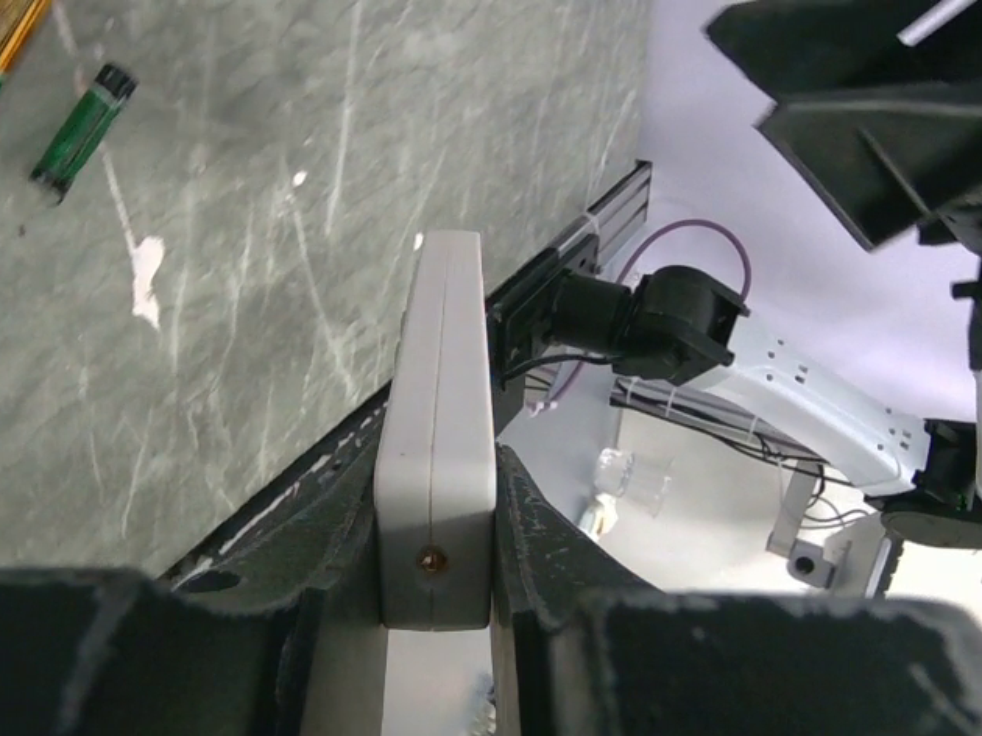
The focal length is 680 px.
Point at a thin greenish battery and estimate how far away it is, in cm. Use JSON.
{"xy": [83, 131], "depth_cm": 19.4}
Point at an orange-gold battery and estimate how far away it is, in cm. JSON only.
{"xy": [5, 42], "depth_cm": 16.9}
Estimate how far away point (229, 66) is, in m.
0.241
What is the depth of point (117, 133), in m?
0.211
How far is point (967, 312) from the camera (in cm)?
69.1
